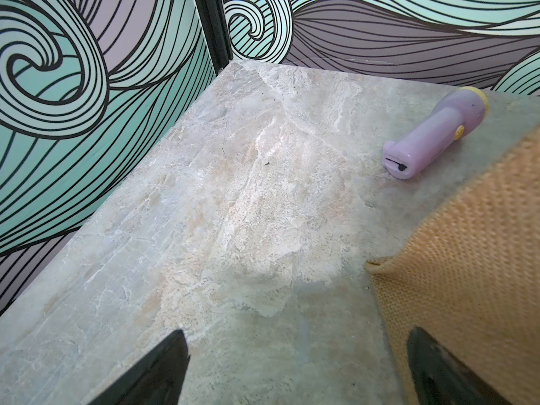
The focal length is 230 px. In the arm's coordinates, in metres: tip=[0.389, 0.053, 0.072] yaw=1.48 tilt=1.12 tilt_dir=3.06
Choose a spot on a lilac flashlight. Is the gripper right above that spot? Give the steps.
Lilac flashlight: pixel (459, 113)
Going straight down, the gripper lands at: (300, 355)
Error right in the picture ≈ 0.164 m
Error up in the picture ≈ 0.189 m
Picture right, in the arm's axes = (cos(yaw), sin(yaw)) = (cos(1.48), sin(1.48)) = (0.091, 0.996)
Picture up, in the arm's axes = (-sin(yaw), cos(yaw)) = (-0.996, 0.091)
Move = error right * picture right + error up * picture up = 0.164 * (0.091, 0.996) + 0.189 * (-0.996, 0.091) = (-0.173, 0.181) m
New position = tip + move = (0.389, 0.053) + (-0.173, 0.181) = (0.216, 0.234) m
Length of the move = sqrt((-0.173)^2 + 0.181^2) = 0.250 m
Lined up (within 0.02 m)? 0.250 >= 0.02, so no
